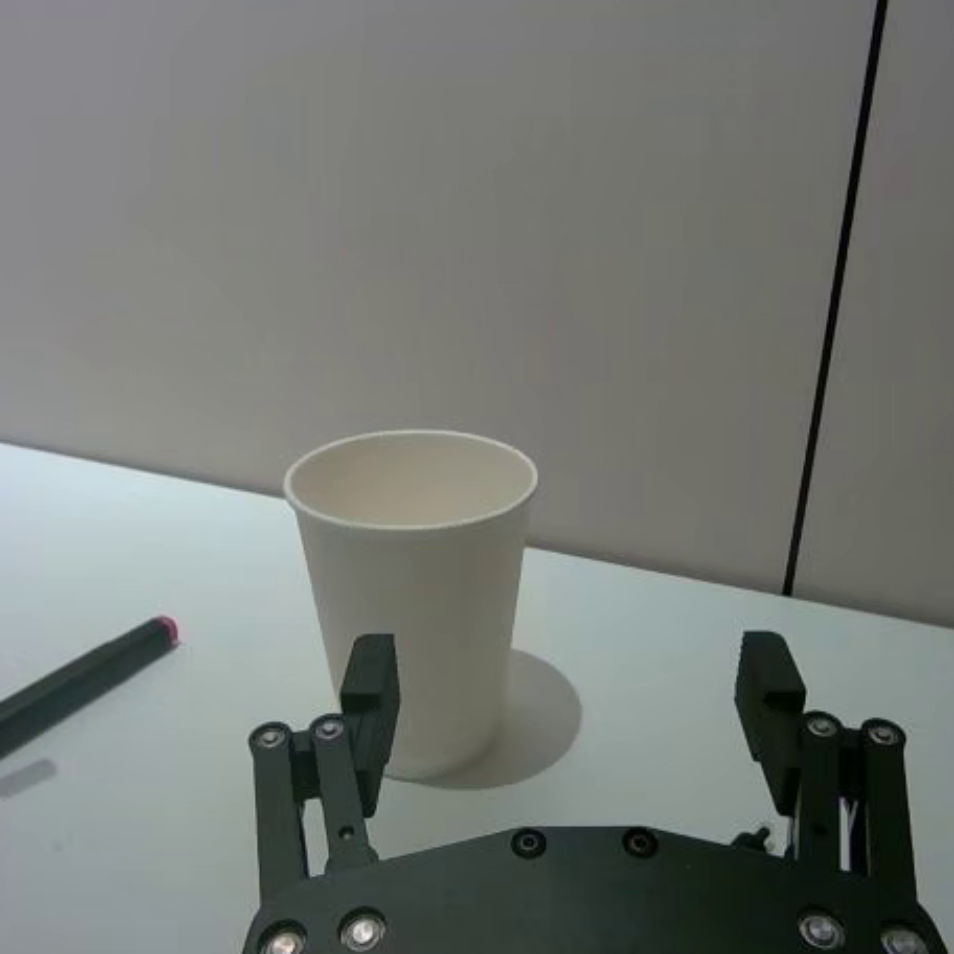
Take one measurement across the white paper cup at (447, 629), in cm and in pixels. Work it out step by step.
Physical span ≈ 13.0 cm
Opposite edges: (398, 432), (478, 752)
Span in pixels = sqrt((478 - 398)^2 + (752 - 432)^2) = 330 px
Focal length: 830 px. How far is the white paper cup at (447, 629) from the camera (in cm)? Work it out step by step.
Distance = focal length * physical span / span in pixels = 830 * 13.0 / 330 = 32.7 cm
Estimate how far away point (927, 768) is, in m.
0.322
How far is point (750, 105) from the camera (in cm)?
35.9
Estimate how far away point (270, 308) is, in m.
0.490
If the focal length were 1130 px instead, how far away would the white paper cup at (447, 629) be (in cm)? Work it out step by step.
Distance = focal length * physical span / span in pixels = 1130 * 13.0 / 330 = 44.5 cm
